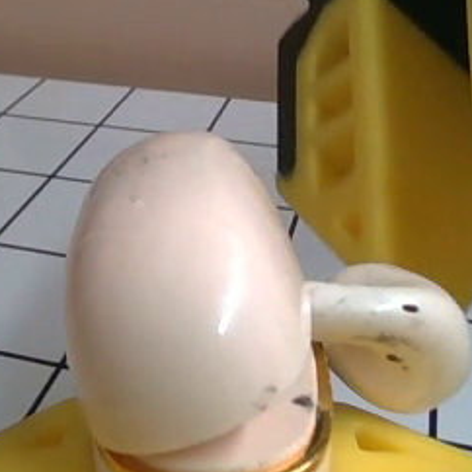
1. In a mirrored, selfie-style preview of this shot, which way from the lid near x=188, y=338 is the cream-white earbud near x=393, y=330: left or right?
left
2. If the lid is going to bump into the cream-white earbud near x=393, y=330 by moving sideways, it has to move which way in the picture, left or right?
right
